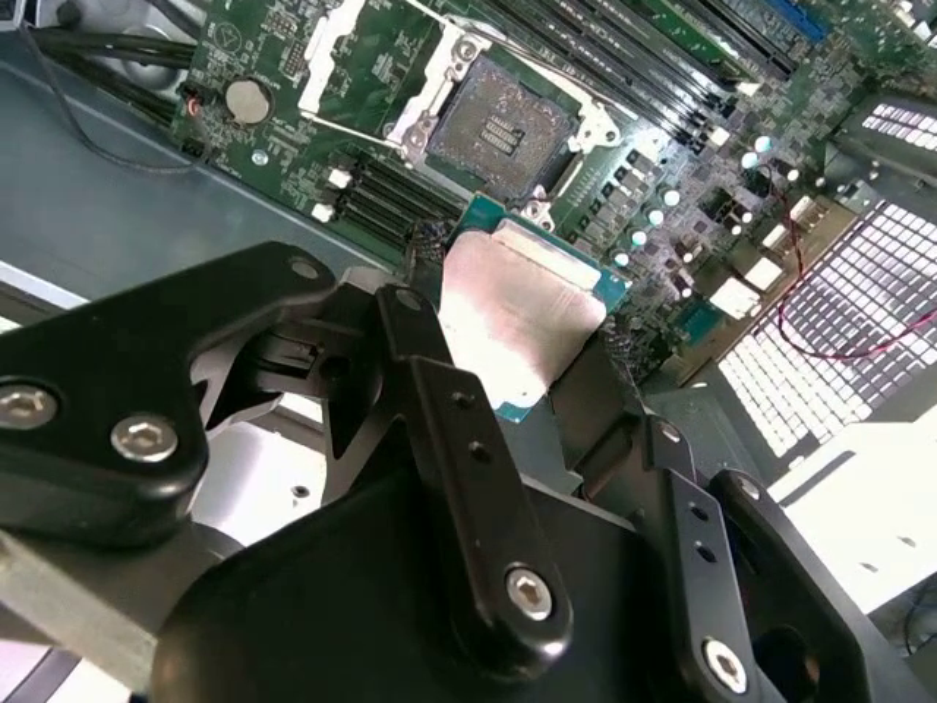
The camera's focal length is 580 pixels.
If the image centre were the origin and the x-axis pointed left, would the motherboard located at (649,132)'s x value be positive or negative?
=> negative
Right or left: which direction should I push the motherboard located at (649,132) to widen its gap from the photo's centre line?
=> right
